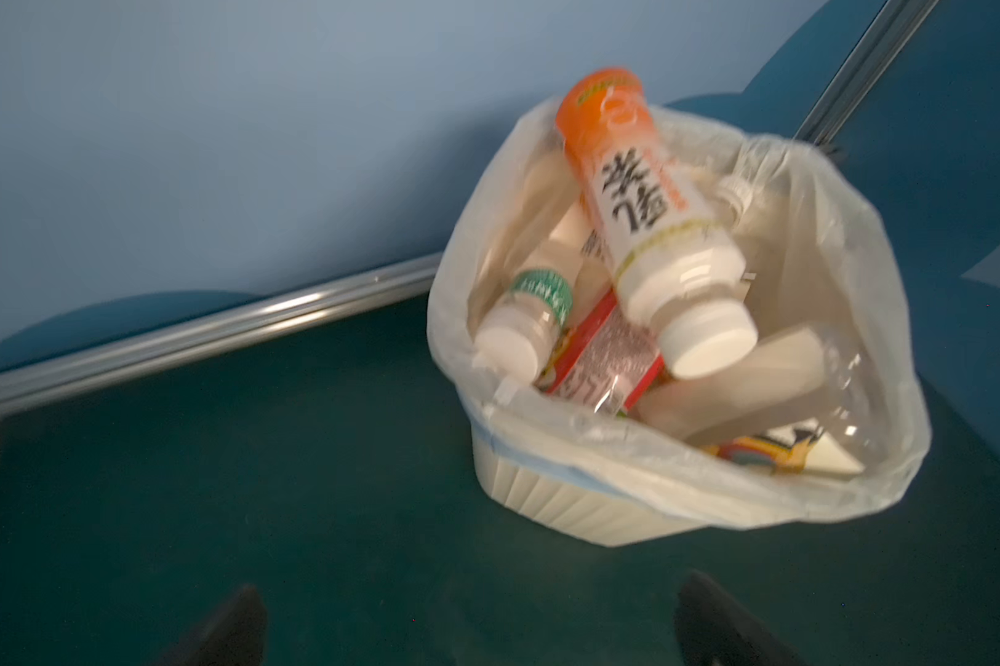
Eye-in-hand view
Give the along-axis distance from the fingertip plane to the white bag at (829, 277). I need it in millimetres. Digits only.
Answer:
181
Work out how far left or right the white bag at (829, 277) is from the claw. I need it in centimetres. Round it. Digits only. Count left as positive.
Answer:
-22
